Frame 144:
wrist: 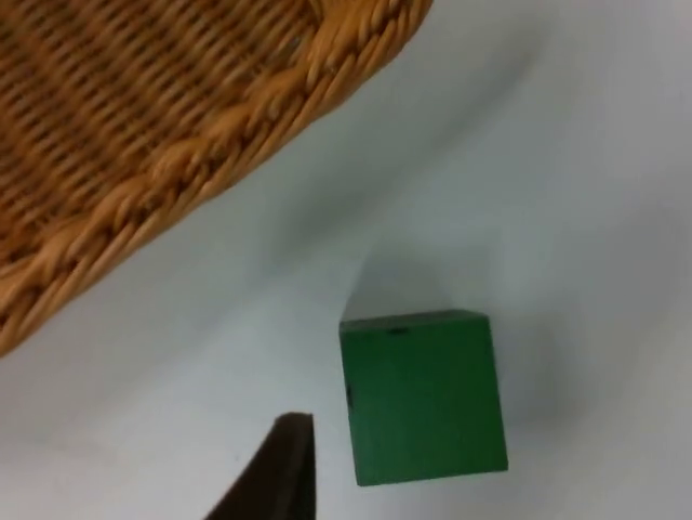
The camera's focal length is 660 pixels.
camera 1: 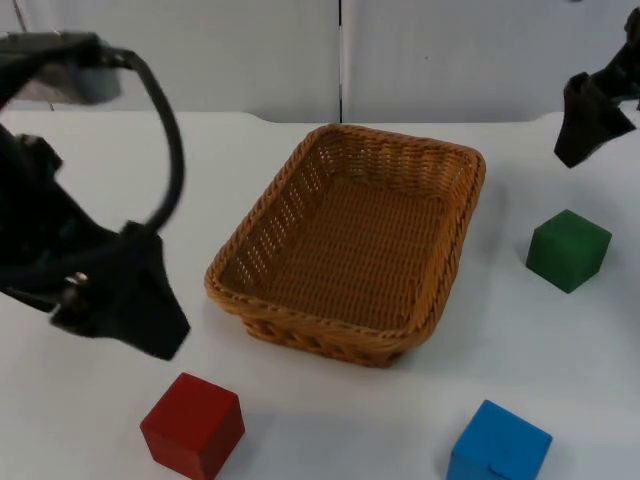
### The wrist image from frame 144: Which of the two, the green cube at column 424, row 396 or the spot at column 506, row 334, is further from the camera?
the spot at column 506, row 334

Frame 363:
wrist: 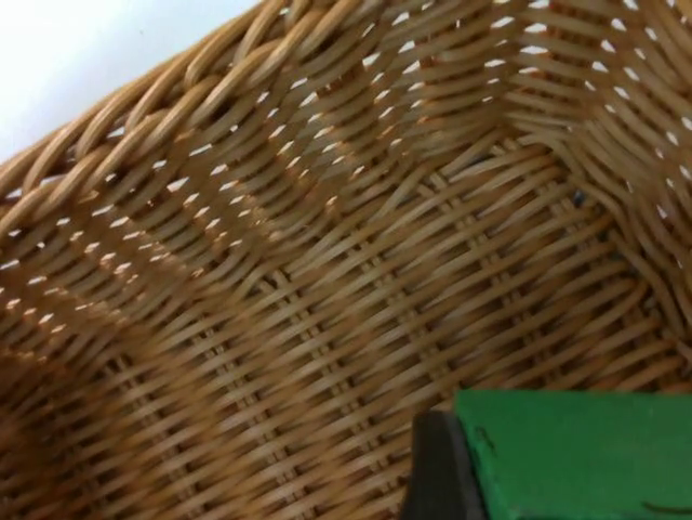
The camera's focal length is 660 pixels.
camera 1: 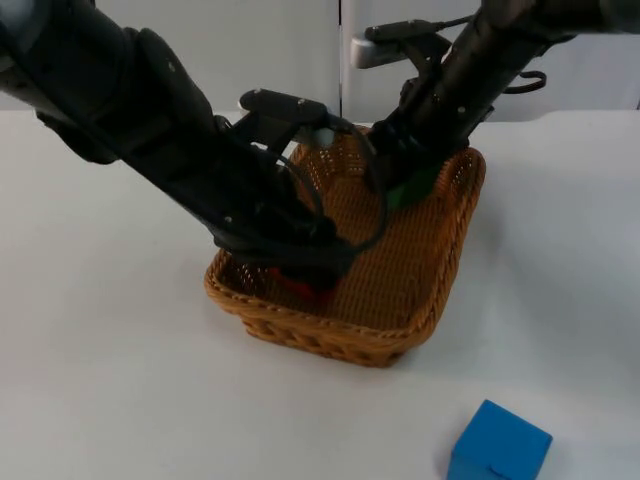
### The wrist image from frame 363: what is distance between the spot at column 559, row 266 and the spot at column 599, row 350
about 23 mm

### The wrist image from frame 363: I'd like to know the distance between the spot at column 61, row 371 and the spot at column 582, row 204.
about 144 mm

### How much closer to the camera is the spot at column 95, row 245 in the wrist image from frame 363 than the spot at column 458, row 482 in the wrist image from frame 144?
107 mm

